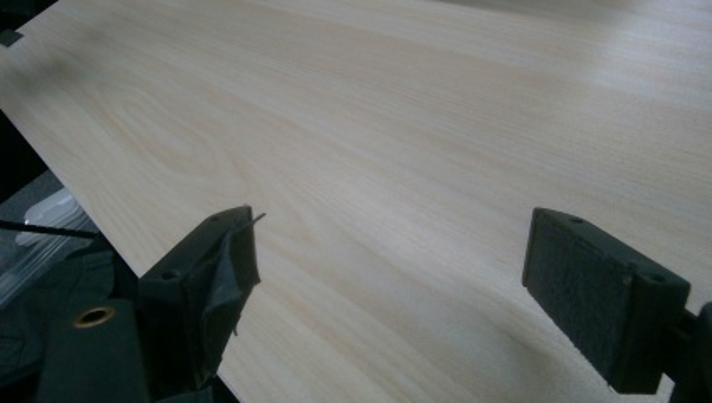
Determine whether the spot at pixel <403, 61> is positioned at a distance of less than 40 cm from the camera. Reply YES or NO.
YES
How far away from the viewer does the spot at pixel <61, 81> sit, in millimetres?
308
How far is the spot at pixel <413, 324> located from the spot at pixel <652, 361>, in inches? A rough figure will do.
3
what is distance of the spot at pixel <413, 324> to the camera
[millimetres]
133
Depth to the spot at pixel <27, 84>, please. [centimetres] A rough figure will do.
32
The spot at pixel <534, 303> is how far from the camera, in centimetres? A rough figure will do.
13
